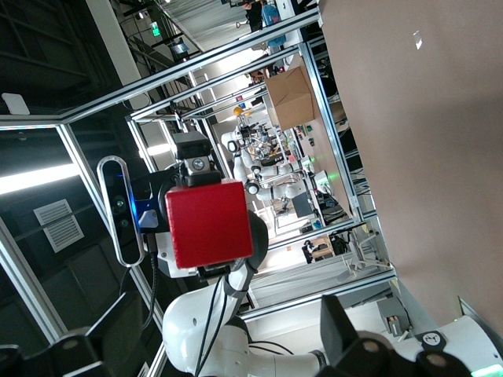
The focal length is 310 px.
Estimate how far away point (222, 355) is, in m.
0.64
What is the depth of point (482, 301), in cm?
67.4
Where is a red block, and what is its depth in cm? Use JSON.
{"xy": [207, 215], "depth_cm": 21.6}
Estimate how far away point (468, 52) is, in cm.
44.9
